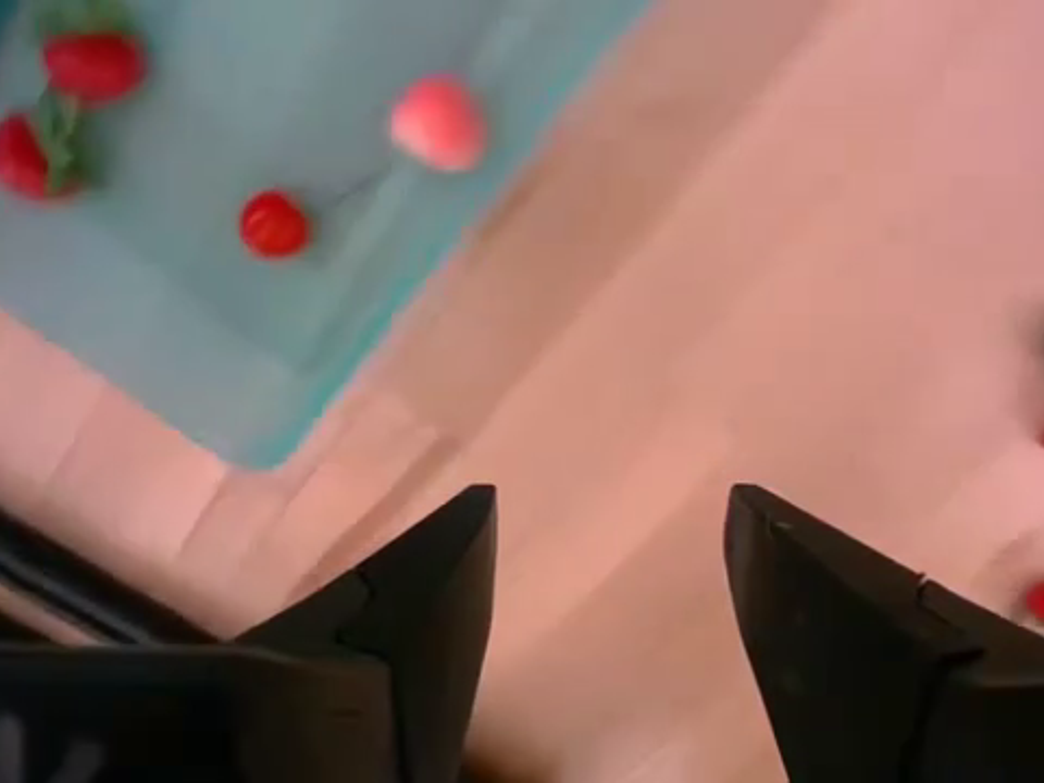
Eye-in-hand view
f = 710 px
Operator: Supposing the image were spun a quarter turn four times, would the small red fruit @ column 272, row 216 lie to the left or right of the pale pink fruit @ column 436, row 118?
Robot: left
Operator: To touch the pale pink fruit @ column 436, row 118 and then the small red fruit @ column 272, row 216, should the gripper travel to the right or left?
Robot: left
